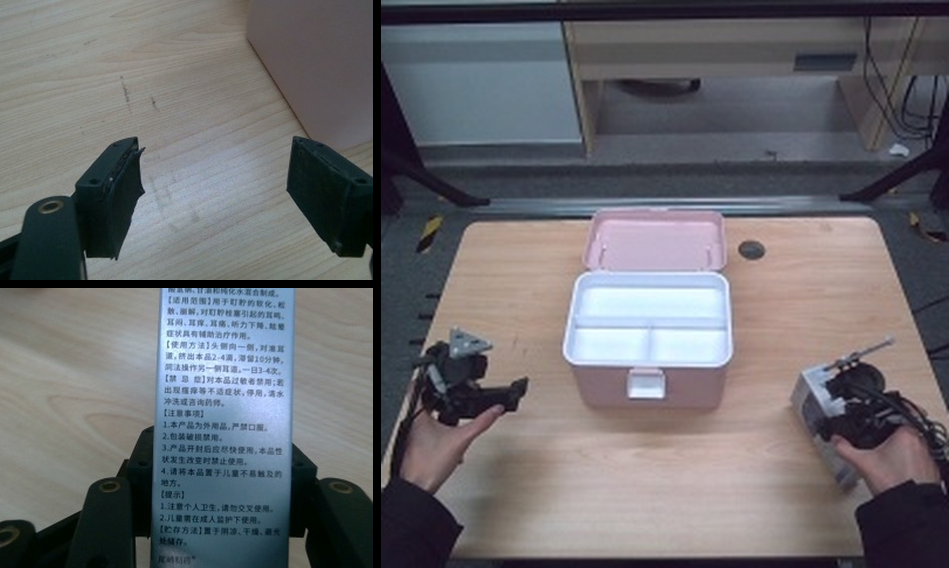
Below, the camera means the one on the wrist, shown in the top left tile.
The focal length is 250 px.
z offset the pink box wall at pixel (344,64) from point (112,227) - 0.074 m
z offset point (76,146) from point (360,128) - 0.044 m
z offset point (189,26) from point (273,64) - 0.040 m
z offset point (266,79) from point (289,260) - 0.059 m
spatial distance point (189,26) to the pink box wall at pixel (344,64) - 0.155 m
